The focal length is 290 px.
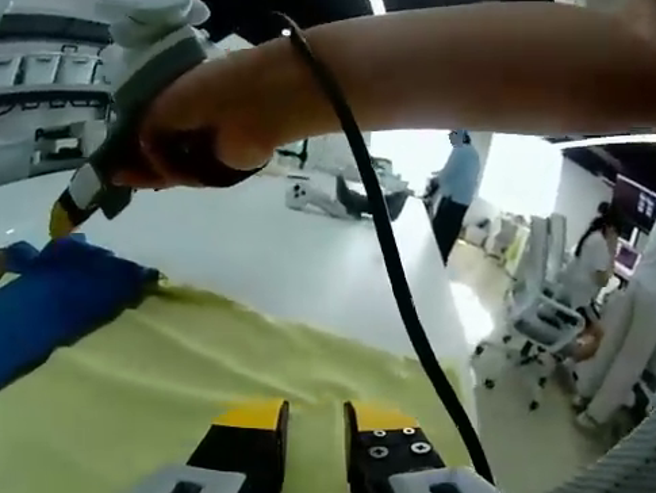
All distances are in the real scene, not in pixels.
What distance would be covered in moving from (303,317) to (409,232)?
1.571ft

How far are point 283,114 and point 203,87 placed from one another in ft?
0.137

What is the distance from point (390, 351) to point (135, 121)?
0.230 m

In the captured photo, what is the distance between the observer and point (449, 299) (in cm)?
32.5

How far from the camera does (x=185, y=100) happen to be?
0.374 ft

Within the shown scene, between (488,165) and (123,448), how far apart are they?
610.3cm

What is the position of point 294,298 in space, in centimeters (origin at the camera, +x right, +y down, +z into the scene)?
(-3.0, 4.5, 24.8)

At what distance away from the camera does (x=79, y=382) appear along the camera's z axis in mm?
97

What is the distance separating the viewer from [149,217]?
0.368 meters

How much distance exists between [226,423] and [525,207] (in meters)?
5.957

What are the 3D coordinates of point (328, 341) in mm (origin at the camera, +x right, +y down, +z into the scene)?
(0, 68, 198)

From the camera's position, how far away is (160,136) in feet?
0.414

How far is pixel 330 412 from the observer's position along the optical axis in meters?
0.137

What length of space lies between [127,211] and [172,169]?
327 millimetres

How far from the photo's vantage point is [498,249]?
4.450 metres

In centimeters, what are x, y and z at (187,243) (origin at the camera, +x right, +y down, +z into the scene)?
(-16.4, -0.7, 30.9)

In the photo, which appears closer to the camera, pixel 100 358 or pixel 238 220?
pixel 100 358

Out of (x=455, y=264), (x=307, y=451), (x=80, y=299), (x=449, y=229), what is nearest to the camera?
(x=307, y=451)

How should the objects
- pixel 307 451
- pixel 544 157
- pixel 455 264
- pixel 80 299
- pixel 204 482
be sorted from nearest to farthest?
1. pixel 204 482
2. pixel 307 451
3. pixel 80 299
4. pixel 455 264
5. pixel 544 157

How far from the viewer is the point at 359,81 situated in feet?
0.332

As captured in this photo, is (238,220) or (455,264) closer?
(238,220)

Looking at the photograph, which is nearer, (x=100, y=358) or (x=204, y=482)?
(x=204, y=482)

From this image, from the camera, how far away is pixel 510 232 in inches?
164.98
